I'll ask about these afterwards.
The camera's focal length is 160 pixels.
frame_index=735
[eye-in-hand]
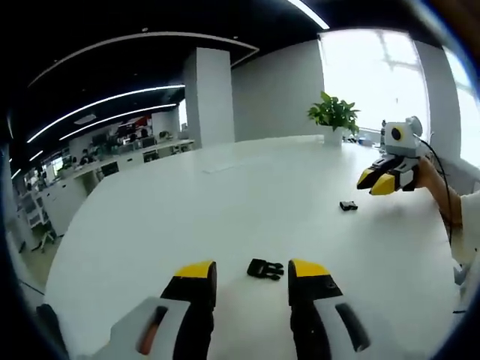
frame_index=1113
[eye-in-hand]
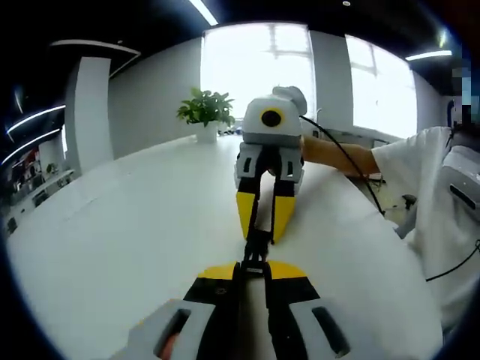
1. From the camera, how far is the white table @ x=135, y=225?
around 6.9 inches
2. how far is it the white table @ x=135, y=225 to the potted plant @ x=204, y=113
around 32.8 inches
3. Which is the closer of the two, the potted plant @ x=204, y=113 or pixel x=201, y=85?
the potted plant @ x=204, y=113
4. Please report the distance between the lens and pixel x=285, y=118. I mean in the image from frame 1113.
around 6.8 inches
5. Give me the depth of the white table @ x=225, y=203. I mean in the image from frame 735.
around 10.6 inches
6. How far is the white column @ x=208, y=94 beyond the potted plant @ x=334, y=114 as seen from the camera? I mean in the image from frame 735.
around 64.4 inches
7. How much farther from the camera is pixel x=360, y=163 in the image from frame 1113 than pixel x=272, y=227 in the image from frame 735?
3.4 inches
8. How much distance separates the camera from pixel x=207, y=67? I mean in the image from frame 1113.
around 75.2 inches
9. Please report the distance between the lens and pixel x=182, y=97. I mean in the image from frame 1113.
around 81.7 inches
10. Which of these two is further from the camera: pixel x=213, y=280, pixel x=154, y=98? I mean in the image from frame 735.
pixel x=154, y=98
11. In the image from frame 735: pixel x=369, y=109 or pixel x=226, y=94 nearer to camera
pixel x=369, y=109
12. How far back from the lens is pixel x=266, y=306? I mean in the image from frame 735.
around 3.8 inches
